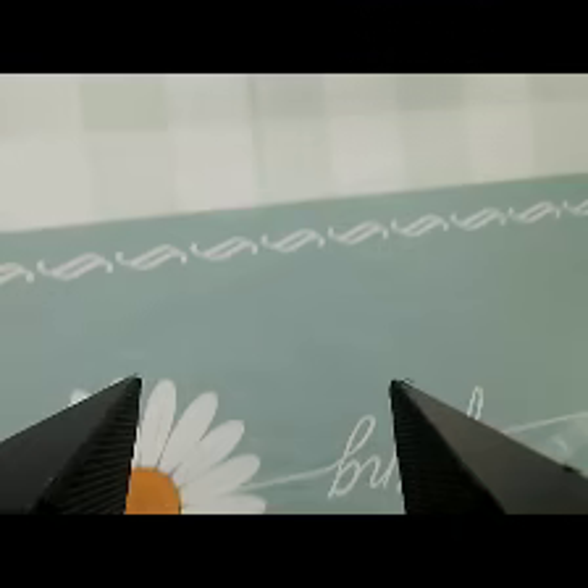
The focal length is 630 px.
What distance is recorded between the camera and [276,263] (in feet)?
1.02

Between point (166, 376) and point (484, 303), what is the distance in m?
0.17

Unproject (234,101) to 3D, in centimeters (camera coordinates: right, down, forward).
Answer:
(-1.9, -9.8, 30.3)

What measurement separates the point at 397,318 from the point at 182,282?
0.11 meters

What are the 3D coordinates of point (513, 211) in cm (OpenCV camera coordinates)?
(13.0, -5.1, 34.4)

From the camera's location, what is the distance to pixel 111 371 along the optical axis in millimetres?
292

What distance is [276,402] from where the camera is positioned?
0.31 metres

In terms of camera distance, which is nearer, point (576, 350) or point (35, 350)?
point (35, 350)

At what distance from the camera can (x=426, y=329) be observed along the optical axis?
332 millimetres

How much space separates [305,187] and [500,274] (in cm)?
11.8

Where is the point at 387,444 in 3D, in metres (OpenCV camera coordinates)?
(0.059, 0.073, 0.328)

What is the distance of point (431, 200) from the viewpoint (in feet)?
1.09

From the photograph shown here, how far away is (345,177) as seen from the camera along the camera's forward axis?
12.55 inches

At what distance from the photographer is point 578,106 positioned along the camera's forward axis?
1.153 feet

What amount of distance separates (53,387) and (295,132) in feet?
0.55

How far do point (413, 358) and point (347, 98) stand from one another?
0.14 m

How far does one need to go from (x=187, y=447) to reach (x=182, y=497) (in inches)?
0.94

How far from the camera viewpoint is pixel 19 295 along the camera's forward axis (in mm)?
282

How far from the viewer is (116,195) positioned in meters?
0.29
